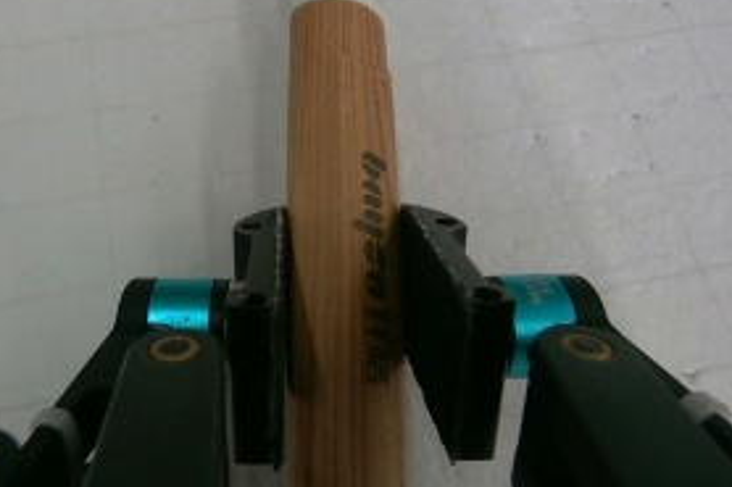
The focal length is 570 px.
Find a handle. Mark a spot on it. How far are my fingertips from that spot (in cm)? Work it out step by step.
Where the fingertips would meet: at (328, 267), depth ≈ 11.2 cm
Handle: at (343, 201), depth ≈ 8.6 cm
Ahead = object depth − fingertip depth = 8.6 − 11.2 = -2.6 cm
Right of the fingertips ≈ 0.0 cm
Down from the fingertips ≈ -1.1 cm
Distance = √(ahead² + right² + down²) = √((-2.6)² + 0.0² + (-1.1)²) = 2.8 cm
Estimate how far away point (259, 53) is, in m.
0.132
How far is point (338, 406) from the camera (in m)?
0.077
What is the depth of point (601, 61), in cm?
13.6
